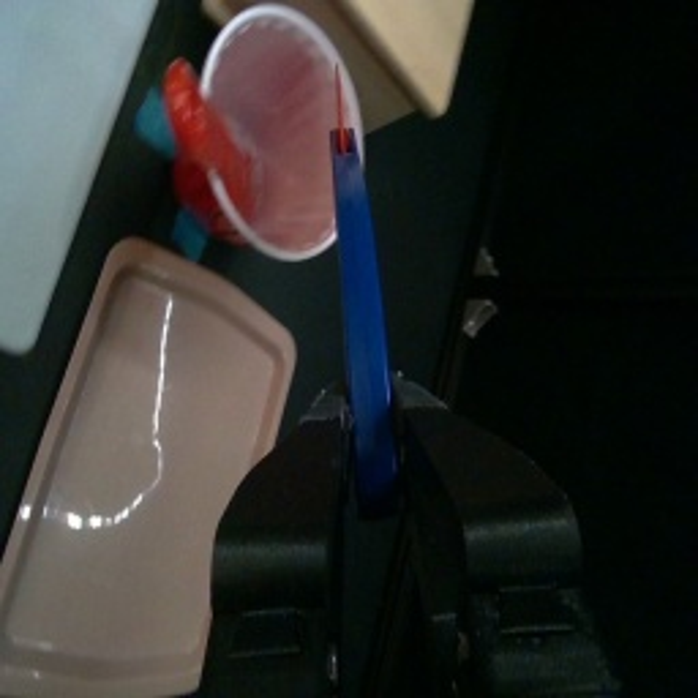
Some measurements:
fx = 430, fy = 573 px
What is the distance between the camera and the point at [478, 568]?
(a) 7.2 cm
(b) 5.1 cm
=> a
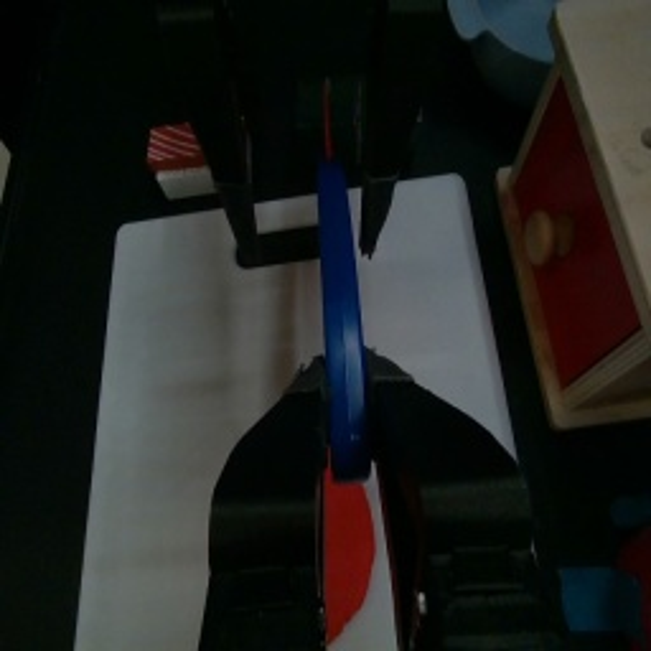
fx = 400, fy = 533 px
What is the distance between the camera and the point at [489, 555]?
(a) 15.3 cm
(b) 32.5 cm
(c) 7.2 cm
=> c
